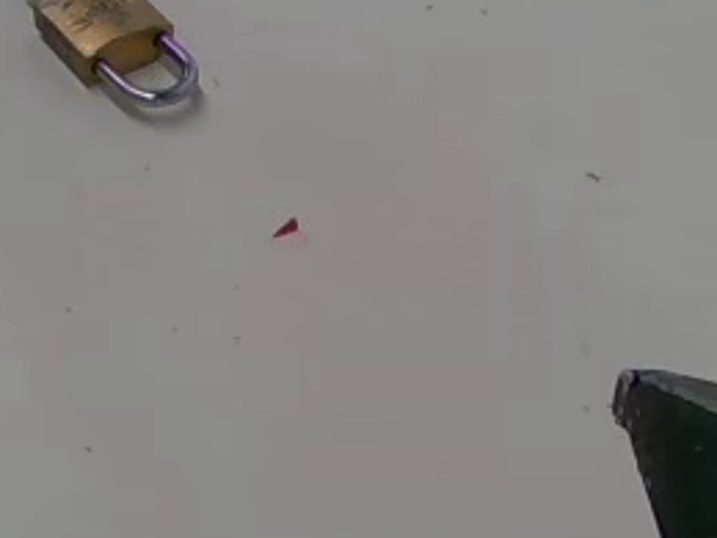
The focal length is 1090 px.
Which is the more distant of the spot at [158, 122] and the spot at [511, 6]? Answer in JSON. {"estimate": "spot at [511, 6]"}
From where this photo was taken, how far away is the spot at [39, 277]? Report lengths in cm. Answer in JSON. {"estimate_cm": 19.4}
Which has the larger depth value, the spot at [97, 183] or the spot at [321, 525]? Answer in JSON. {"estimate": "spot at [97, 183]"}
Quick one: depth of the spot at [230, 406]? Report lengths in cm. Answer in JSON. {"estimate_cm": 18.5}
Give me the depth of the spot at [260, 164]. Report lengths in cm. Answer in JSON. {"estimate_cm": 22.3}
I'd like to know the distance between the spot at [260, 164] and the spot at [511, 6]. Report lengths in cm. Answer in JSON. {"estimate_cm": 8.2}
